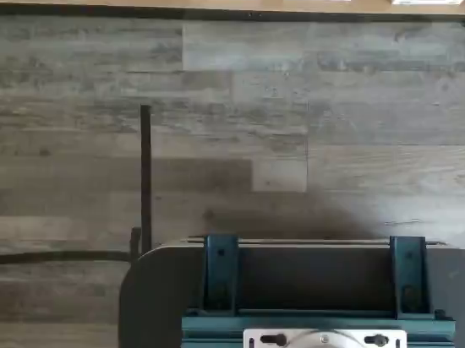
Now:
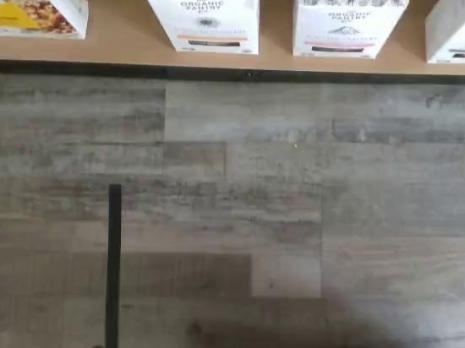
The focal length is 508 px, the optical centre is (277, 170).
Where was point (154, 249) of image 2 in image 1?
[177, 155]
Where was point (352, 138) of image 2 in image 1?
[333, 68]
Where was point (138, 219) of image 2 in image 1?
[163, 132]
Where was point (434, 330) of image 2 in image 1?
[394, 216]
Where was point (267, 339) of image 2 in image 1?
[265, 224]
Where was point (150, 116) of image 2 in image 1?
[170, 50]
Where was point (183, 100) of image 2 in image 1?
[196, 36]
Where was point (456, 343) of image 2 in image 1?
[411, 227]
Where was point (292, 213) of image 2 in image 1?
[285, 127]
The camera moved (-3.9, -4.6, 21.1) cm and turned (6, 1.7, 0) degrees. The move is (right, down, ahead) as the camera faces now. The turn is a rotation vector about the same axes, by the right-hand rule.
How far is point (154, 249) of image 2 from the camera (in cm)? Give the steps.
Match in image 1: (177, 155)
Lens distortion: small
Corrected for the turn = (177, 155) rotated by (-6, -1.7, 0) degrees = (161, 208)
Shift in y = 208 - 249 = -41 px
Pixels from centre = 208 - 170 = 38 px
Depth = (focal length × move down - pixels from centre × move ahead) / shift = (508 × (-4.6) - 38 × 21.1) / (-41) = (-2336.8 - 801.8) / (-41) = -3138.6 / (-41) = 76.6 cm
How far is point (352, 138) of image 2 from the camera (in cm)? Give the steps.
Match in image 1: (333, 68)
Lens distortion: small
Corrected for the turn = (333, 68) rotated by (-6, -1.7, 0) degrees = (317, 123)
Shift in x = 317 - 352 = -35 px
Pixels from centre = 317 - 277 = 40 px
Depth = (focal length × move right - pixels from centre × move ahead) / shift = (508 × (-3.9) - 40 × 21.1) / (-35) = (-1981.2 - 844) / (-35) = -2825.2 / (-35) = 80.7 cm
